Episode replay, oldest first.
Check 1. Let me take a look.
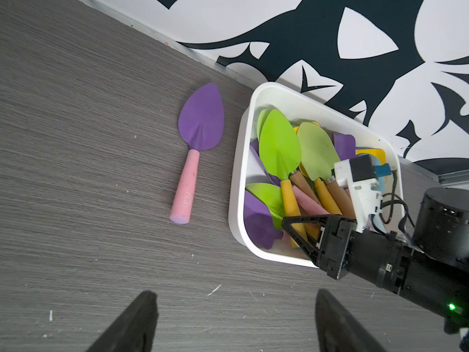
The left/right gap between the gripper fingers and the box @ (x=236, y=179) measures 0.4 in to the right.
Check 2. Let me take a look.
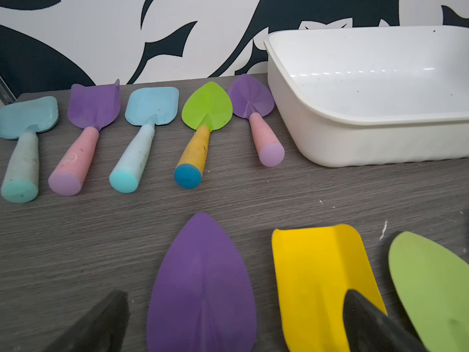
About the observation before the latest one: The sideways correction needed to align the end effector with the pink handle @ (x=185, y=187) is 2.4 in to the left.
